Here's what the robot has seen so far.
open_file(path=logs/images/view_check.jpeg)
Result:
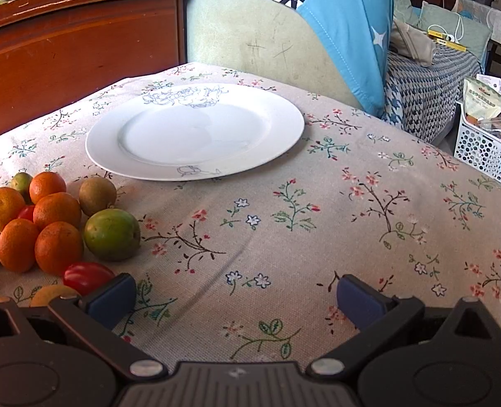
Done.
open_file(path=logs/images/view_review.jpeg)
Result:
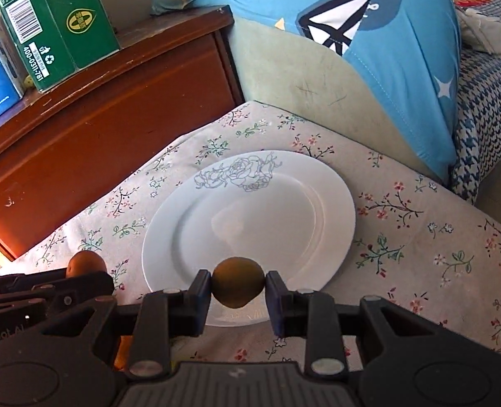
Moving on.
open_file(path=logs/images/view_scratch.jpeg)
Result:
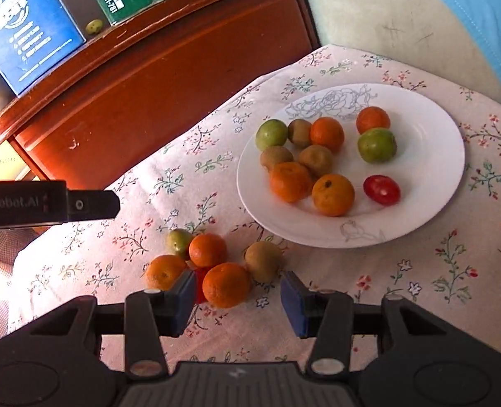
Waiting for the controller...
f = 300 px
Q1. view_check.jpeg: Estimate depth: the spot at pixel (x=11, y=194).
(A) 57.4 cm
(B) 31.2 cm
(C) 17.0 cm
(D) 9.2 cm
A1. (C)

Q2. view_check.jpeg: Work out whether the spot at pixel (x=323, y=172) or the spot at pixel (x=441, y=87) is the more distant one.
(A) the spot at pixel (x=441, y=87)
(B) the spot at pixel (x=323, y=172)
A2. (A)

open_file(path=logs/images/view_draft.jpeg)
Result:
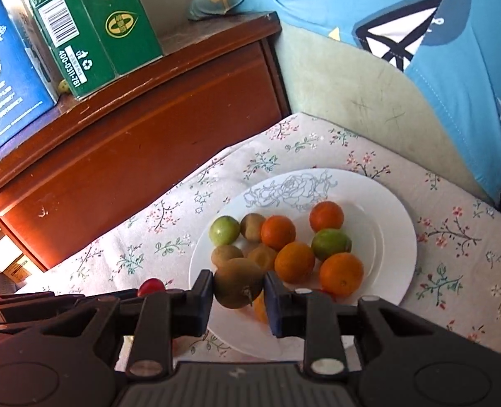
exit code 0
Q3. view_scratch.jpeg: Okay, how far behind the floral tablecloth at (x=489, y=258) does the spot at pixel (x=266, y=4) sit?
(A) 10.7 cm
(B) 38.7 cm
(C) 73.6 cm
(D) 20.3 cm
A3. (D)

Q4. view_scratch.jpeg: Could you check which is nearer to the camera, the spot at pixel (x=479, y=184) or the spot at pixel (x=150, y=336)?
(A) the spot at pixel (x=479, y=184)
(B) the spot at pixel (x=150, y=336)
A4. (B)

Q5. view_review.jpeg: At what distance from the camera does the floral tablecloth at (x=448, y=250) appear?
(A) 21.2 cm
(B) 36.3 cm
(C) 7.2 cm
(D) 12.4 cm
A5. (A)

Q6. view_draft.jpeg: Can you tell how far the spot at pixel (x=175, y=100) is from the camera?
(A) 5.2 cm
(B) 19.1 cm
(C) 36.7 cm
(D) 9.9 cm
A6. (C)

